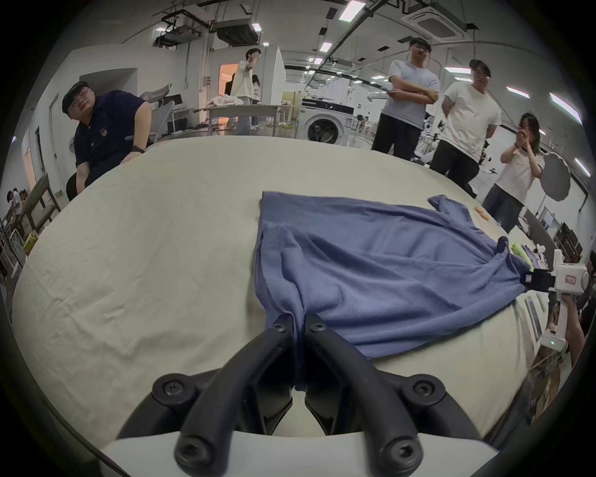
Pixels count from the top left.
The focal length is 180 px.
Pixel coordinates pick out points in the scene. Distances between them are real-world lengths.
The Euclidean distance from point (281, 97) to point (245, 217) measures 772.8 centimetres.
distance from point (337, 297) to point (246, 224) is roughly 18.3 centimetres
The straight-line distance between point (213, 239) and point (196, 343) is 14.7 centimetres.
Of point (337, 297) and point (213, 239), the one farther from the camera is point (213, 239).
Point (181, 317) is at a depth of 14.8 centimetres.
As for point (246, 224) and point (281, 97), the farther away is point (281, 97).
